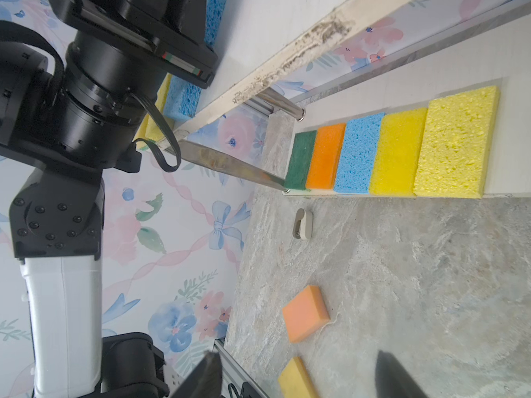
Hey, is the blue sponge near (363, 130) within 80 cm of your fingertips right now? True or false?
True
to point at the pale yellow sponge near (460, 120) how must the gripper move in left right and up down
Right: 20.3 cm, up: 4.1 cm
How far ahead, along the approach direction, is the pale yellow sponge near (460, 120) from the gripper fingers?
27.4 cm
